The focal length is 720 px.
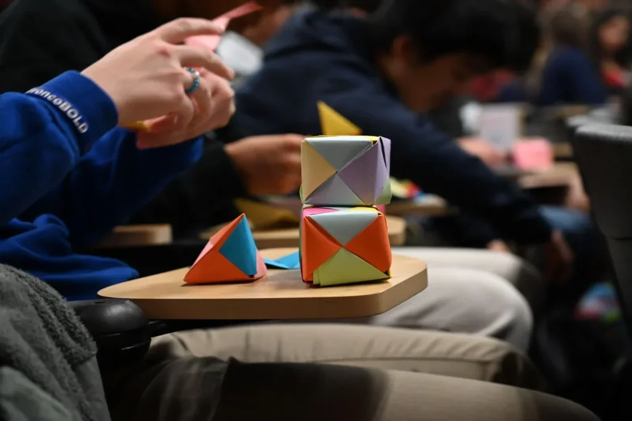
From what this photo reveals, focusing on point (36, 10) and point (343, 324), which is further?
point (343, 324)

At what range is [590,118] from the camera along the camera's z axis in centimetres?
119

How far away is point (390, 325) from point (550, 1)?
541 centimetres

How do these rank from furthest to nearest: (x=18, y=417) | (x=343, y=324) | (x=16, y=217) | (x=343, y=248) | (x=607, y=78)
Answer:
(x=607, y=78), (x=343, y=324), (x=16, y=217), (x=343, y=248), (x=18, y=417)

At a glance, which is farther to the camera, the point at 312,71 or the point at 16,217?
the point at 312,71

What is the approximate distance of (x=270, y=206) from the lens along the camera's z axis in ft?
4.18

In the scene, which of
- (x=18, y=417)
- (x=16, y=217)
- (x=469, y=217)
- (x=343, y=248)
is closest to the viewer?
(x=18, y=417)

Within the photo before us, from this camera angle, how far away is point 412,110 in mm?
1897

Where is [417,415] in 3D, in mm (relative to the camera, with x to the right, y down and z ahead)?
(104, 210, 736)

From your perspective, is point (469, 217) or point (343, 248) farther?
point (469, 217)

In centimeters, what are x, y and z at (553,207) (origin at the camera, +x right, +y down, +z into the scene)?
(87, -1, 262)

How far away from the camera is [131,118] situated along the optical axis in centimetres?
75

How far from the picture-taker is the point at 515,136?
288cm

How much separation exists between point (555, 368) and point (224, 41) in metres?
1.47

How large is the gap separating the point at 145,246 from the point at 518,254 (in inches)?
65.4

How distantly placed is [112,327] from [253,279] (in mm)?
180

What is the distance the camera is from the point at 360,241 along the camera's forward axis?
0.69 metres

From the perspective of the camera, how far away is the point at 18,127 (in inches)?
25.7

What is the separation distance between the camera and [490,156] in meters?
2.39

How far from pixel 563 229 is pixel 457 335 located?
1522 mm

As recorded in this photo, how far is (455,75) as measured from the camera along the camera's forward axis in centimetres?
173

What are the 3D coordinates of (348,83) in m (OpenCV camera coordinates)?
(0.08, -0.30, 1.69)

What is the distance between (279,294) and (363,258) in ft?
0.32
